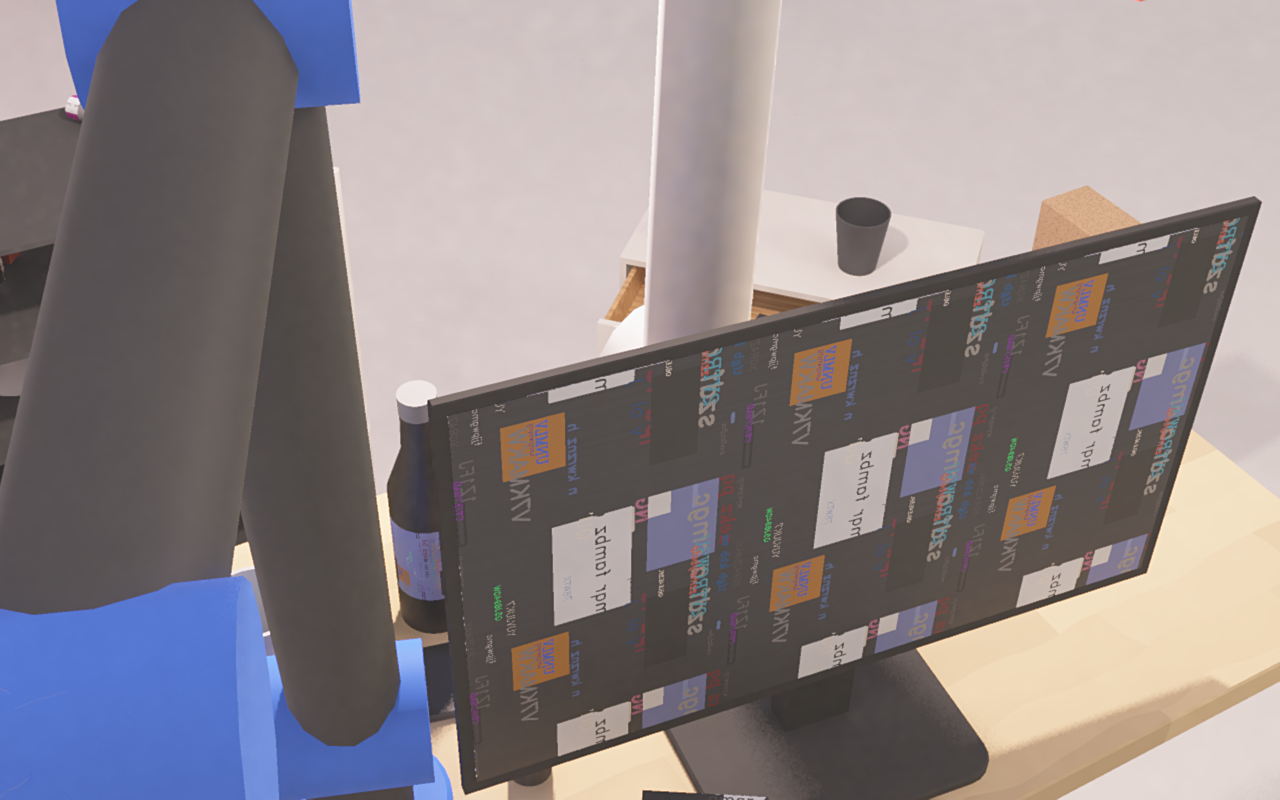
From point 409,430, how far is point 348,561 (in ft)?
1.009

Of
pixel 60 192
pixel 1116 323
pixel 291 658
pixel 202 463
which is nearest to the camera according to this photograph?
pixel 202 463

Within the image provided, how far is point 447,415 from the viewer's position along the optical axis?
903mm

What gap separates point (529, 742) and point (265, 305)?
0.604 metres

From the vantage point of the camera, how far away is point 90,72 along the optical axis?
0.618 meters

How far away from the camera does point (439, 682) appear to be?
1.280 metres

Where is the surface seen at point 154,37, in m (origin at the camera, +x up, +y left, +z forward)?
(0.131, 0.176, 0.590)

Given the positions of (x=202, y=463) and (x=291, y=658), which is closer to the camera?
(x=202, y=463)

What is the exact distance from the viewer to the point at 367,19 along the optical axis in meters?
4.146

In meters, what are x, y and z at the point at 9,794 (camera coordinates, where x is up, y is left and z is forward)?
(-0.106, 0.169, 0.437)

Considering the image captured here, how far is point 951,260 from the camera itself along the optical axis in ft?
8.639

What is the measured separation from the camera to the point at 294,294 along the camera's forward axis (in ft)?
2.440

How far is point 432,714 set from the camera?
1256 mm

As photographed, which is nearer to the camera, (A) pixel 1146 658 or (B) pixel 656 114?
(B) pixel 656 114

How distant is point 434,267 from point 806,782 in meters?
2.249

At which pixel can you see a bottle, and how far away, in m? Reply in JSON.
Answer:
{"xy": [416, 515], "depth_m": 1.244}

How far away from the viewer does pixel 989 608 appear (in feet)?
4.049

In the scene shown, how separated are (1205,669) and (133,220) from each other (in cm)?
102.9
